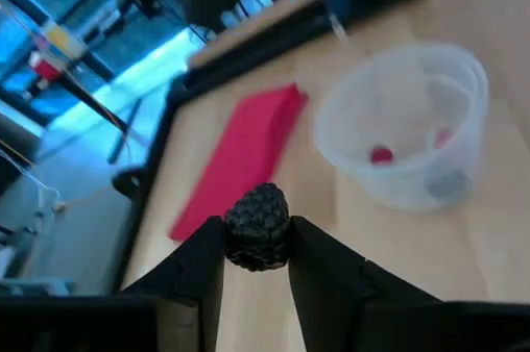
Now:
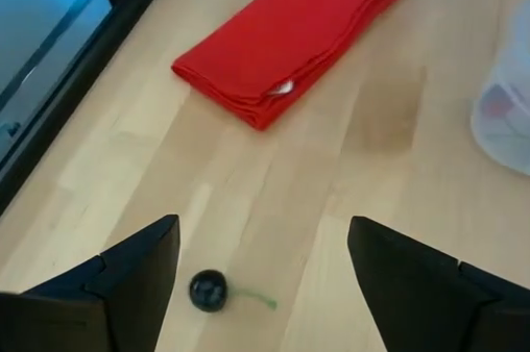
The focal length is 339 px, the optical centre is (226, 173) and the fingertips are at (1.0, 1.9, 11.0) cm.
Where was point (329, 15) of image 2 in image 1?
[252, 148]
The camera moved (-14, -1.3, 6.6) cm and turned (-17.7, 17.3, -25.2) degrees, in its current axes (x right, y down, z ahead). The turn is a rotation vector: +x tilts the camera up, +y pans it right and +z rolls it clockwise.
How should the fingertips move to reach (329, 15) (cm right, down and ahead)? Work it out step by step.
Same point in image 1: (252, 148)
Lens distortion: small
Corrected for the turn = (252, 148) rotated by (17.7, -17.3, 25.2) degrees = (183, 30)
Shift in x = 183 - 329 = -146 px
Pixels from centre = 183 - 226 = -43 px
Depth = (focal length * move right - pixels from centre * move ahead) / shift = (339 * (-14) - (-43) * 6.6) / (-146) = (-4746 - (-283.8)) / (-146) = -4462.2 / (-146) = 30.6 cm
Right of the camera ~ 9.4 cm
Down from the camera ~ -14.5 cm
From the fingertips = (right, down, depth) - fingertips = (9.4, -14.5, 30.6) - (1.0, 1.9, 11.0) = (8.4, -16.4, 19.6) cm
Would closing now pinch that exact spot? no
